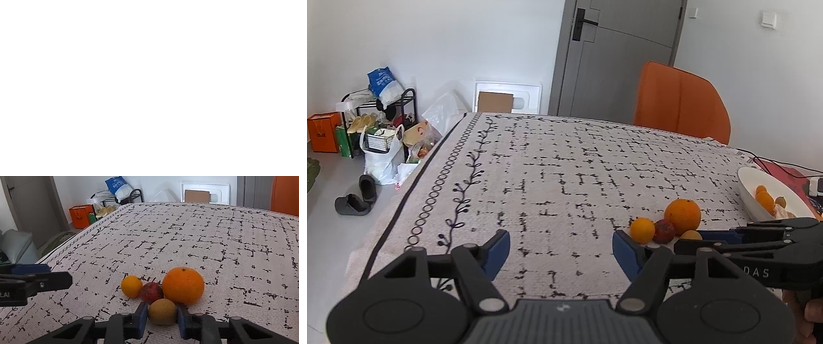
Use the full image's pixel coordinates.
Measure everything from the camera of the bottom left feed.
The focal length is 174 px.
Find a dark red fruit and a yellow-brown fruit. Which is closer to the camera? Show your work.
Dark red fruit: at (151, 292), depth ~ 17.4 cm
Yellow-brown fruit: at (162, 311), depth ~ 12.6 cm
Compare the depths: 12.6 < 17.4
Answer: yellow-brown fruit
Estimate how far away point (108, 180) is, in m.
1.627
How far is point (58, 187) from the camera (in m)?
2.065
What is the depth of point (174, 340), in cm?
14.7
